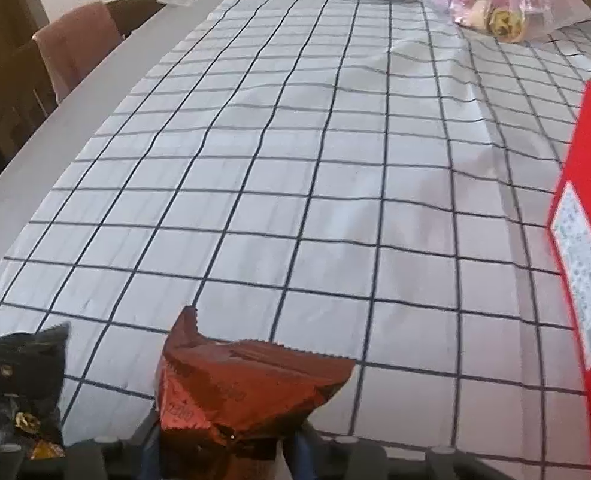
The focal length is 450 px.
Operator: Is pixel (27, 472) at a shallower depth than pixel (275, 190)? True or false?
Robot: true
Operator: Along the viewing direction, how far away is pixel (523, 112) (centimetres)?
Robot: approximately 36.2 cm
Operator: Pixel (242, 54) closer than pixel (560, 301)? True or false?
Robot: false
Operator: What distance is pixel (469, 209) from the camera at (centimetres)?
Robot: approximately 27.6 cm
